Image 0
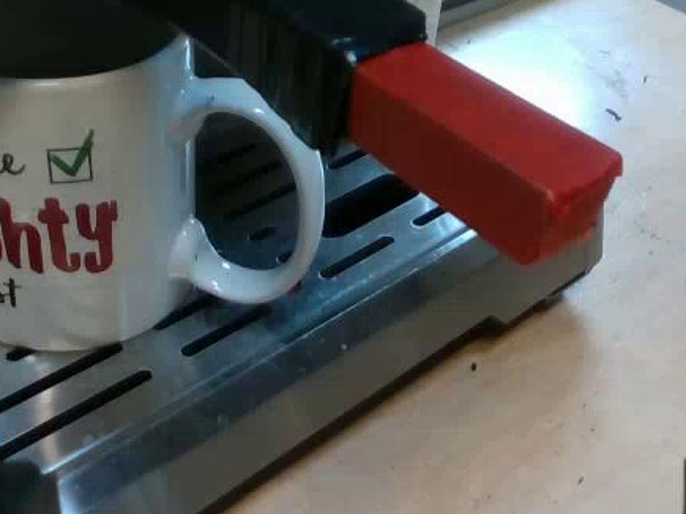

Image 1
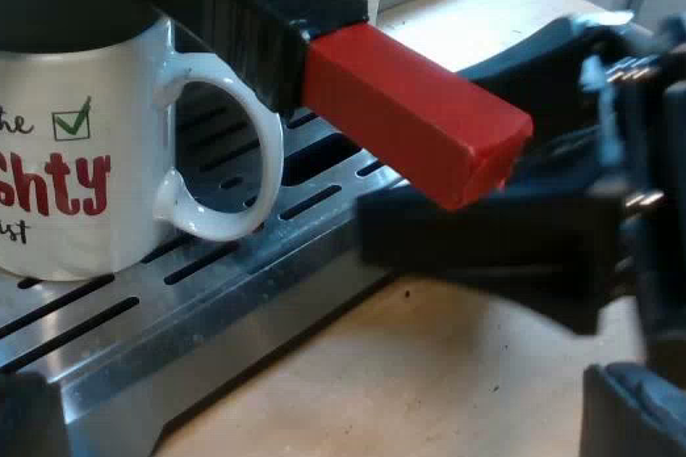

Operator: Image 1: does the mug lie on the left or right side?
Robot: left
